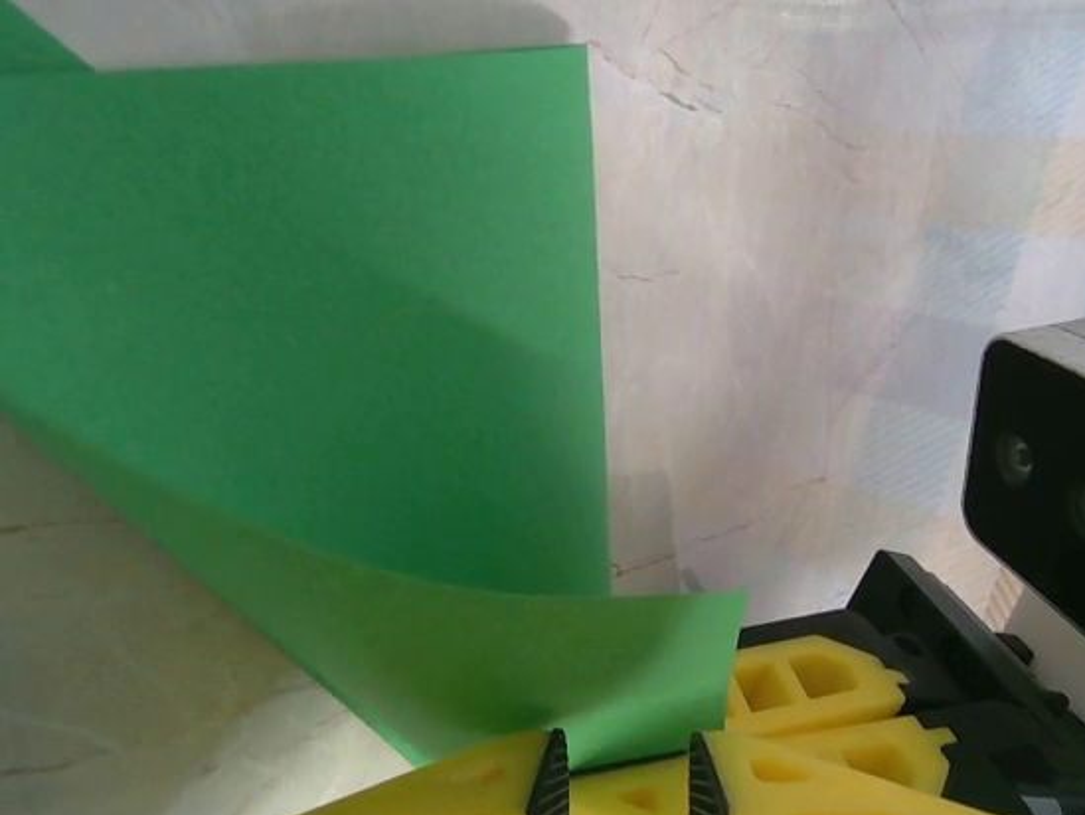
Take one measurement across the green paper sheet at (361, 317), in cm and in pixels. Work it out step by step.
Physical size ≈ 7.9 cm
Edge pixels: (349, 63), (383, 735)
Size in pixels = √((383 − 349)² + (735 − 63)²) = 673 px
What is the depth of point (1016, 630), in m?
0.167
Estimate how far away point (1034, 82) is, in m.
0.287
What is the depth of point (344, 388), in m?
0.083
